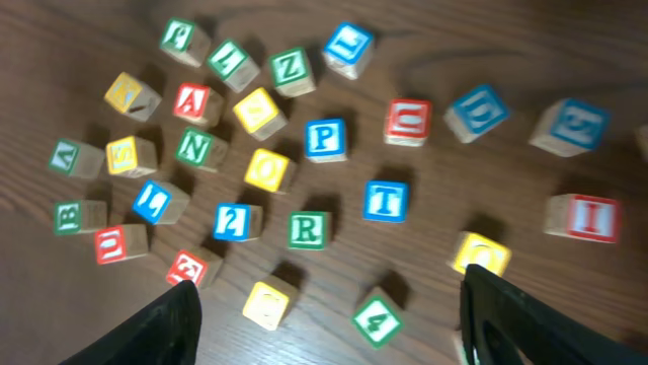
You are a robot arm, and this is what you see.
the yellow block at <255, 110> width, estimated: 1.3 inches
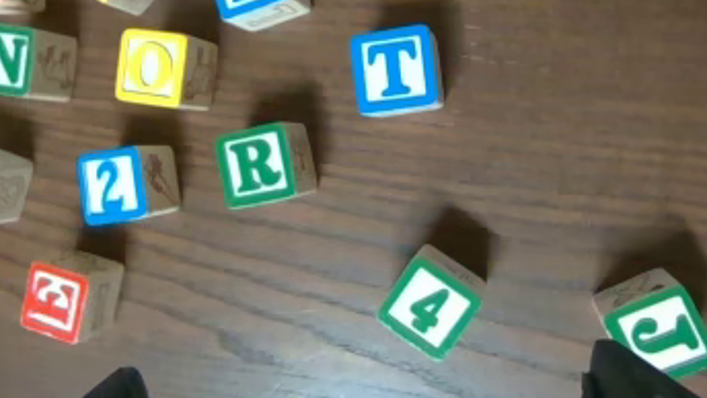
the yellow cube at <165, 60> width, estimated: 1.5 inches
